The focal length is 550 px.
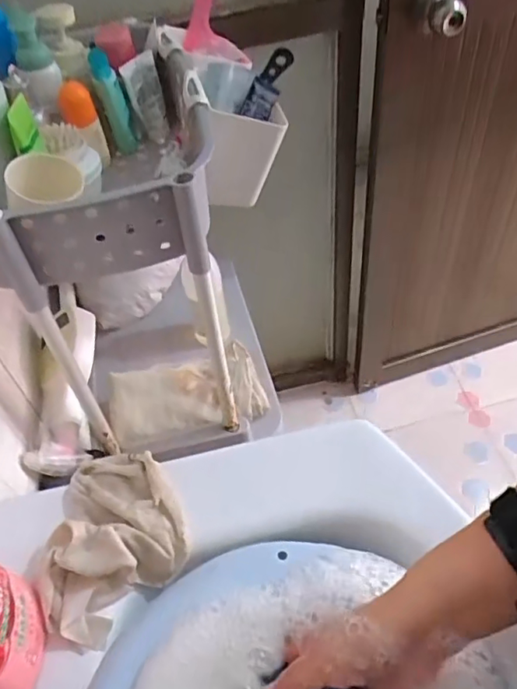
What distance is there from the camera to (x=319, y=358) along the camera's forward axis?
1.508 m

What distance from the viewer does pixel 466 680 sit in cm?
38.3

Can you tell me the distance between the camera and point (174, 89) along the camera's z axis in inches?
27.59

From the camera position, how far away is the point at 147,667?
0.394 meters

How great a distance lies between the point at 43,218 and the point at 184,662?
1.264 ft

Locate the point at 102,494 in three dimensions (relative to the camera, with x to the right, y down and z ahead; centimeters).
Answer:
(-13.5, 12.9, 47.7)

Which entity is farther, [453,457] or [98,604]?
[453,457]

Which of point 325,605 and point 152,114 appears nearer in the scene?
point 325,605

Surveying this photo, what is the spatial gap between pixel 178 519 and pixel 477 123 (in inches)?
37.82

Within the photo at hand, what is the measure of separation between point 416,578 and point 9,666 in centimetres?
27.6

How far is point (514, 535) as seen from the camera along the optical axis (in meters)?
0.336

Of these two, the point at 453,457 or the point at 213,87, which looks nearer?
the point at 213,87

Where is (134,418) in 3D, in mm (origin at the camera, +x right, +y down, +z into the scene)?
(-185, 111, 823)

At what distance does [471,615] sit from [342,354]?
1187mm

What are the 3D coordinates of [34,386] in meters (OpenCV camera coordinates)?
(-0.313, 0.059, 0.775)

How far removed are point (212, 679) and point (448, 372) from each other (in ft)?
4.159

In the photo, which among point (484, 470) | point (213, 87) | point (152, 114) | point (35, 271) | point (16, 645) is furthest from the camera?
point (484, 470)

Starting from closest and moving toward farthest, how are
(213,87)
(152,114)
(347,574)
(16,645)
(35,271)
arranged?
(16,645) < (347,574) < (35,271) < (213,87) < (152,114)

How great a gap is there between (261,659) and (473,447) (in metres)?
1.145

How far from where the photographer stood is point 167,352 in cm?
98.1

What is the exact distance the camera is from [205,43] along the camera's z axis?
781 millimetres

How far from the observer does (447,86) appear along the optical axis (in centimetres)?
92.7

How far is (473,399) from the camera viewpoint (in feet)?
4.831
